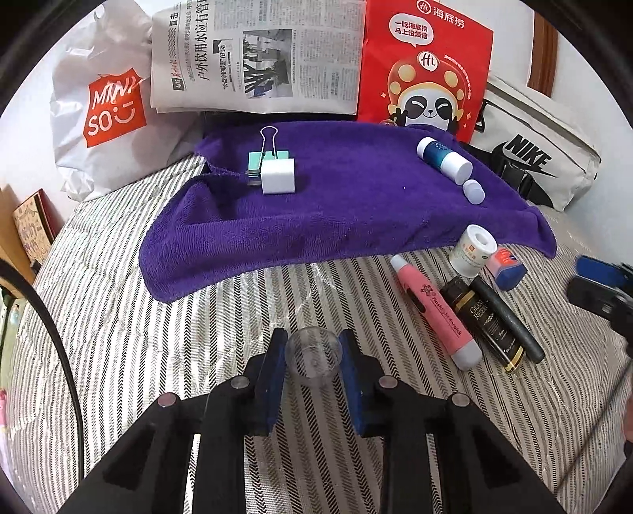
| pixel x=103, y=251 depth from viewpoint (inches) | 6.5 |
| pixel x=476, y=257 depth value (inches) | 5.6 |
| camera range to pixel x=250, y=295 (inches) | 5.6 |
